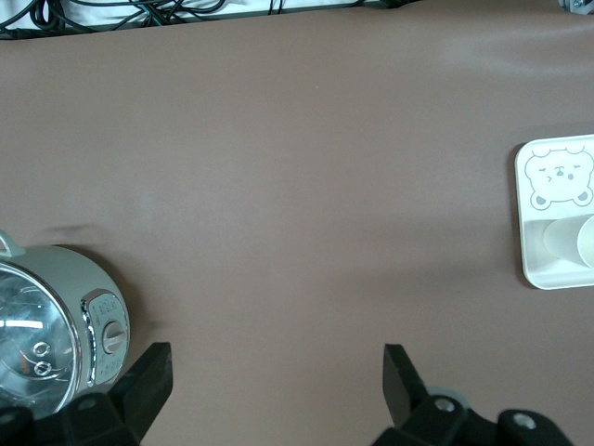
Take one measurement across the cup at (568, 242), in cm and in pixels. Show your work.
Real size ≈ 5.8 cm
Edges: (568, 217), (568, 260)
Size in the image = 260 - 217 = 43 px
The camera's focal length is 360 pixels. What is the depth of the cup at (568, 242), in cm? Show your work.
Distance = focal length * real size / size in the image = 360 * 5.8 / 43 = 48.6 cm
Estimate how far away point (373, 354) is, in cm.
54.4
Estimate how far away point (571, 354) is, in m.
0.538
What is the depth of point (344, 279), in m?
0.543
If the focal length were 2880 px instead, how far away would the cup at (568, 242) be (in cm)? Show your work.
Distance = focal length * real size / size in the image = 2880 * 5.8 / 43 = 388.5 cm
